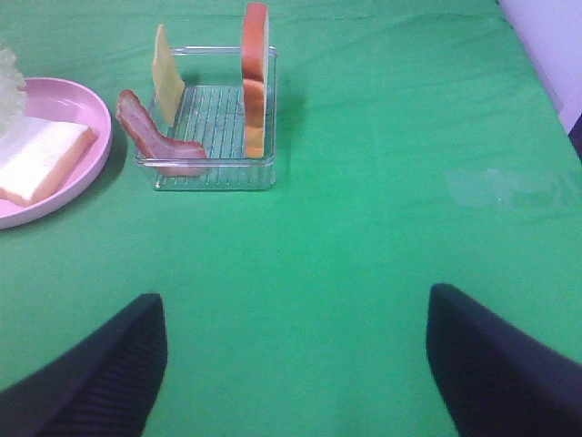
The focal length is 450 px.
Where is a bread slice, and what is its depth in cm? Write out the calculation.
Pixel: (41, 150)
Edges: (4, 197), (61, 121)
Size in the image = sqrt((61 - 4)^2 + (197 - 121)^2) = 95 px
Actual size: about 9.8 cm
Distance = focal length * actual size / size in the image = 450 * 9.8 / 95 = 46.4 cm
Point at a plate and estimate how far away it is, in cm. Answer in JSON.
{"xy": [55, 99], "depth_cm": 53.2}
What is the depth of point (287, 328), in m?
0.37
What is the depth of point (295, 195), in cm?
45.9
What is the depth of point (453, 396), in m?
0.11
